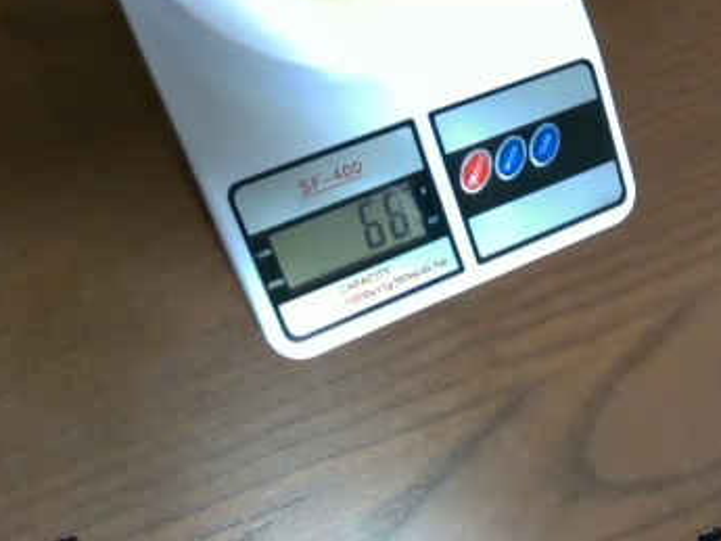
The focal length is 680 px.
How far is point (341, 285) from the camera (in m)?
0.229
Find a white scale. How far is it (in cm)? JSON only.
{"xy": [398, 118], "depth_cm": 22.8}
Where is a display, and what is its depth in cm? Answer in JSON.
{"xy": [368, 226], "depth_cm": 23.0}
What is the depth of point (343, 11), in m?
0.202
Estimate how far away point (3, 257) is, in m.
0.217
